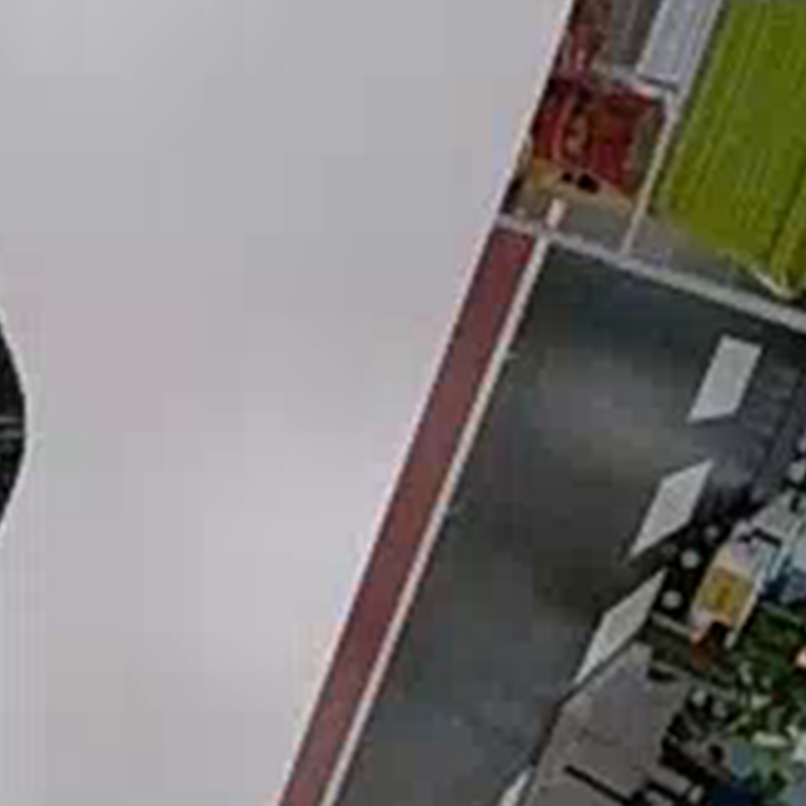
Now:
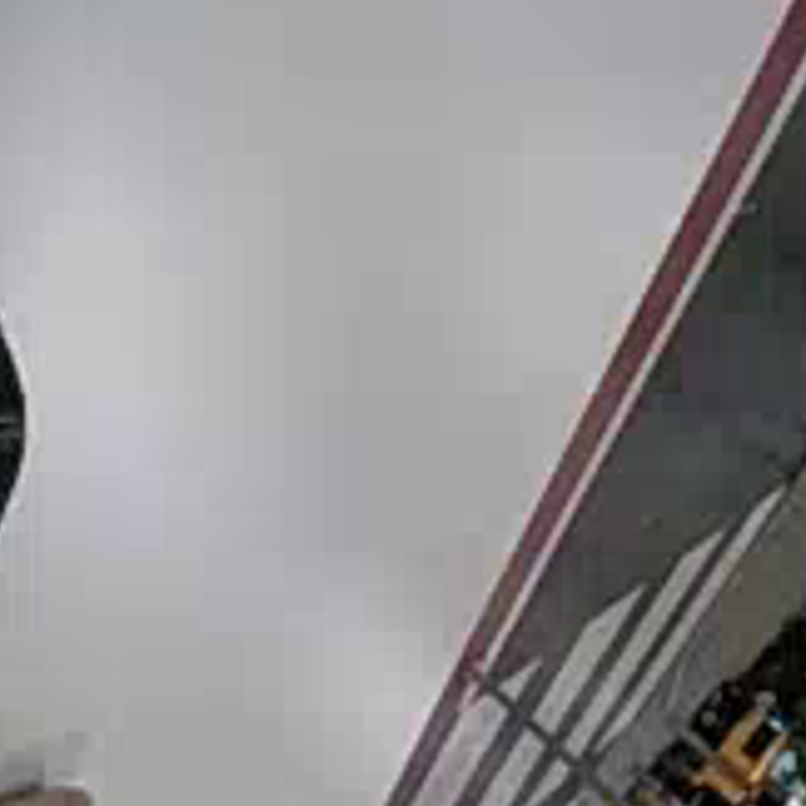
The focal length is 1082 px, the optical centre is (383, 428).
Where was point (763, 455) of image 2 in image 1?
[504, 740]
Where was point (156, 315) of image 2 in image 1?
out of view
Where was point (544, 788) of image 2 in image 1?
out of view
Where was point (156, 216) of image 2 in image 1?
out of view
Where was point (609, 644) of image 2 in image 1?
out of view
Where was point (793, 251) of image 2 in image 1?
[502, 544]
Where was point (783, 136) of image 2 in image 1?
[477, 445]
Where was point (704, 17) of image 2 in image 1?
[339, 449]
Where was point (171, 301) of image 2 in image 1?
out of view
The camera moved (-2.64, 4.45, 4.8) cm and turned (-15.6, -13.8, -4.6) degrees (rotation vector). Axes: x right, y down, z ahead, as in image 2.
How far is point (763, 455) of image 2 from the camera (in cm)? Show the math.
Same point in image 1: (504, 740)
Lens distortion: small
With the camera's turn undone = (504, 740) rotated by (15.6, 13.8, 4.6) degrees = (756, 464)
Parallax in y = 464 − 455 = 9 px, too small to triangulate
Estimated depth ≈ 519.0 cm
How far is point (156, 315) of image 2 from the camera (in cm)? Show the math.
Same point in image 1: out of view, so can't triangulate
Estimated depth ≈ 31.2 cm
